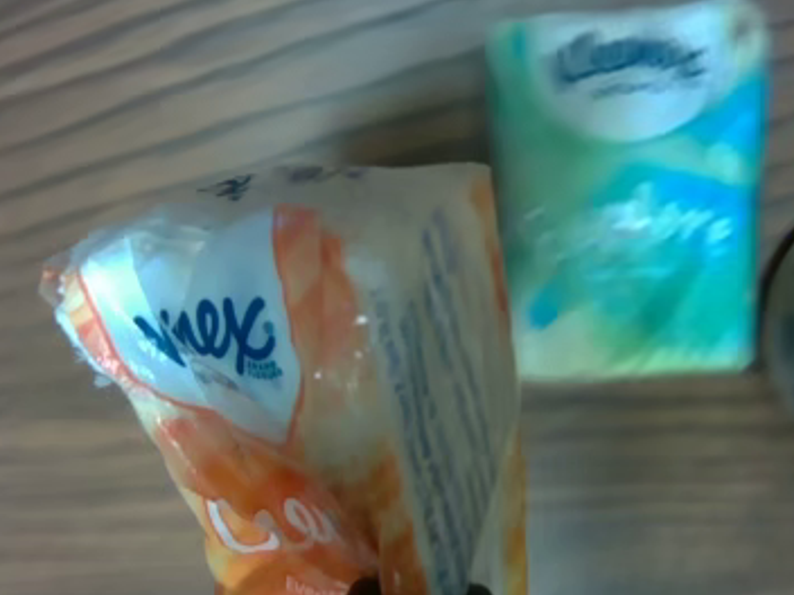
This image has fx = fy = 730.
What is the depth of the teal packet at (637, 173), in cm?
14.3
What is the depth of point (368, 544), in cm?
8.5
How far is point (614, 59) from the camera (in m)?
0.134
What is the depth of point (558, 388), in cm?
19.0
